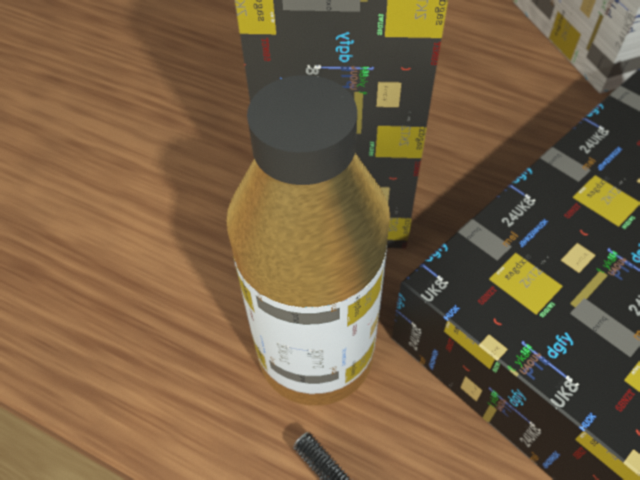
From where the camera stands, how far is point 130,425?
271mm

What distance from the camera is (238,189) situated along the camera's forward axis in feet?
0.65

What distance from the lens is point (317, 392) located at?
0.26m

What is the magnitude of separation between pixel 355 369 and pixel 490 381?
5.4 cm

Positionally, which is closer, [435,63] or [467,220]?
[435,63]

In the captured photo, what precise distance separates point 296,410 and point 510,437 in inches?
3.62

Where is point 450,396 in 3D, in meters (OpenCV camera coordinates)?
(0.058, 0.070, 0.275)

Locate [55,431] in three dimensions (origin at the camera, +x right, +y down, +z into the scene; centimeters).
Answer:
(-11.6, 8.4, 27.1)

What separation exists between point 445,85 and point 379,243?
23.0cm

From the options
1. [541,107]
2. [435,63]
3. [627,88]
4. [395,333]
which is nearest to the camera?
[435,63]

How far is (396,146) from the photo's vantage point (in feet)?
0.85

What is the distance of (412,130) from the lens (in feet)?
0.83

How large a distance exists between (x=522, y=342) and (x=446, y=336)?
30mm

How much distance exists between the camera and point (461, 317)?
0.784 feet

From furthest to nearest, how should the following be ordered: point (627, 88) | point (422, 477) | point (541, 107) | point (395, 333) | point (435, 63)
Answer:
point (541, 107) → point (627, 88) → point (395, 333) → point (422, 477) → point (435, 63)

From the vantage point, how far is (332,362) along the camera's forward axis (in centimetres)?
23.9

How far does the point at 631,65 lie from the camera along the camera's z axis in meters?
0.38

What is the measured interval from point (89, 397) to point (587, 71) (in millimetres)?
345

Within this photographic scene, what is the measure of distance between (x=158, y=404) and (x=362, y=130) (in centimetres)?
15.0

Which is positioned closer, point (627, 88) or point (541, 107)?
point (627, 88)

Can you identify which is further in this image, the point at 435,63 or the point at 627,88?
the point at 627,88

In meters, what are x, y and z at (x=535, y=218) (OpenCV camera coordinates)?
(0.093, -0.009, 0.266)

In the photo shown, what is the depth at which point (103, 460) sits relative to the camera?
26.4cm
